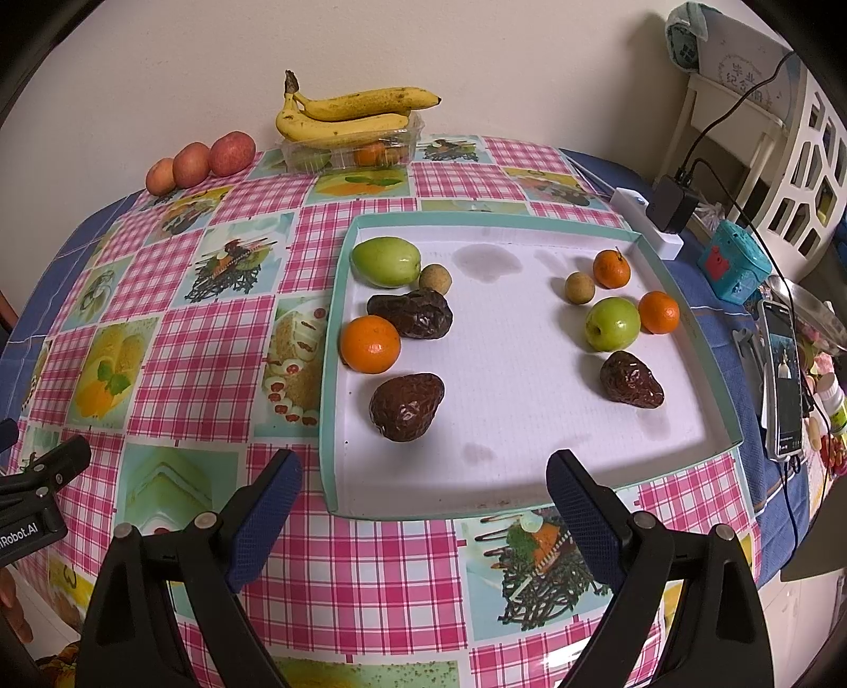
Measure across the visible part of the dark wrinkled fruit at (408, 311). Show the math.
Actual span: about 2.8 cm
Edges: (406, 293), (413, 338)
Span in pixels = sqrt((413 - 406)^2 + (338 - 293)^2) = 46 px
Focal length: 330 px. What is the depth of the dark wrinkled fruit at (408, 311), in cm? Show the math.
Distance = focal length * actual span / span in pixels = 330 * 2.8 / 46 = 20.1 cm
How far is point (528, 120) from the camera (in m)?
0.42
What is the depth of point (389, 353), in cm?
19.0
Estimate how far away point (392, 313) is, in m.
0.20
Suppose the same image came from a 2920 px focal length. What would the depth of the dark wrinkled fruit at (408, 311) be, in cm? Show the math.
Distance = focal length * actual span / span in pixels = 2920 * 2.8 / 46 = 177.7 cm
